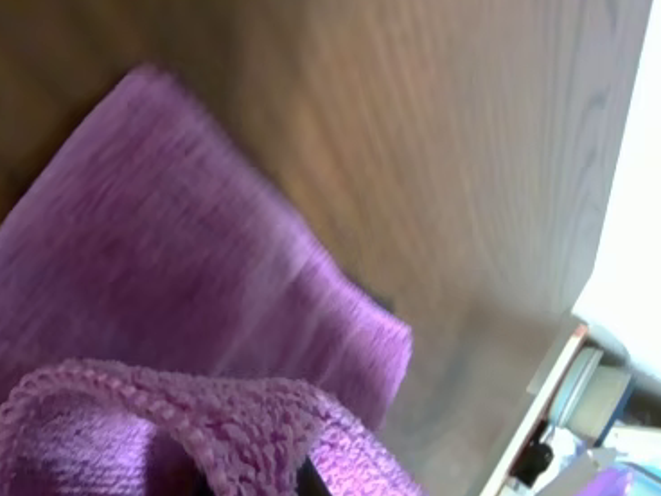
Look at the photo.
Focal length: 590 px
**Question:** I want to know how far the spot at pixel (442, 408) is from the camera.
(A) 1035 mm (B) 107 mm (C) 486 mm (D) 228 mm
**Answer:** (C)

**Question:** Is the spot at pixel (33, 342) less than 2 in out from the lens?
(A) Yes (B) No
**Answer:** (B)

